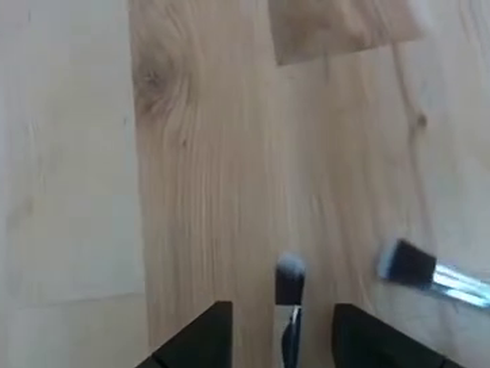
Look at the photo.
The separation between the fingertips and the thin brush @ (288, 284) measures 0.4 in.
